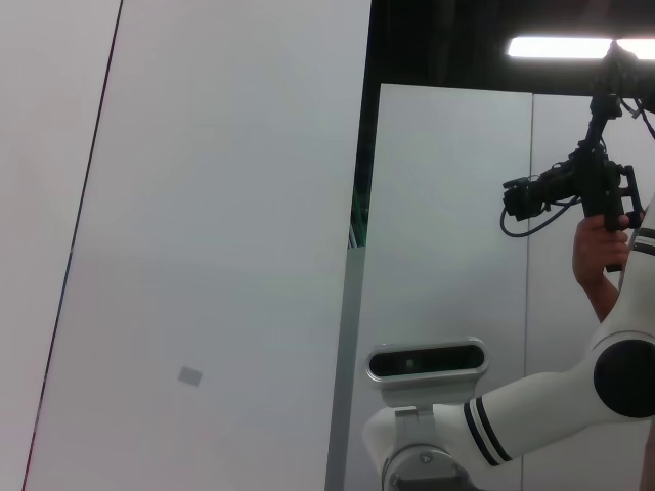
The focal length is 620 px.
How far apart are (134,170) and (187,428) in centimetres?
37.1

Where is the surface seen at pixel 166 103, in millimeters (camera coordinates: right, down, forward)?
(-228, -215, 929)

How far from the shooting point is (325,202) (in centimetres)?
91.1

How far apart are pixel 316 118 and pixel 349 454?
0.85 m

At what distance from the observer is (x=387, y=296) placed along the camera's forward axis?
1502mm

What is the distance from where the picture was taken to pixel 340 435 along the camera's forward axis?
1.47 metres

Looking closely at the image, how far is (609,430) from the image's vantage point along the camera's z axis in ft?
4.67

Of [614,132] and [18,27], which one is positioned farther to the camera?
[614,132]

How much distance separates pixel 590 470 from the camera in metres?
1.41

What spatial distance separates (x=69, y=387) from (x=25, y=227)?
0.715 feet

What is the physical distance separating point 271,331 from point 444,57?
4.40m

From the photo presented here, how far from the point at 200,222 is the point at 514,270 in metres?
0.88

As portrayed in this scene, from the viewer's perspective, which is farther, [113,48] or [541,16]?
[541,16]

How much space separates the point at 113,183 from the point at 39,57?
0.19m

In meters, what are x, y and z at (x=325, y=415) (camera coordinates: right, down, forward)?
(0.007, 0.229, 0.856)

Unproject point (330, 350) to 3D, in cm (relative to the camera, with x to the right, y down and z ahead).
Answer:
(1.3, 14.3, 87.5)

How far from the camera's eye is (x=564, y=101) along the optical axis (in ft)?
5.16

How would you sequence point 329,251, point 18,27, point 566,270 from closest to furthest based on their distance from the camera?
point 18,27
point 329,251
point 566,270

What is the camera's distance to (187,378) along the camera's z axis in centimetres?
84.7

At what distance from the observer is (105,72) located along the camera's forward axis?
0.94 meters

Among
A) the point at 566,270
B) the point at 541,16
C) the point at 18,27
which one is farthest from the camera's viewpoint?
the point at 541,16

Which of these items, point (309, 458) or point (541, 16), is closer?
point (309, 458)

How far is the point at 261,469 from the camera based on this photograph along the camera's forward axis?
834 millimetres
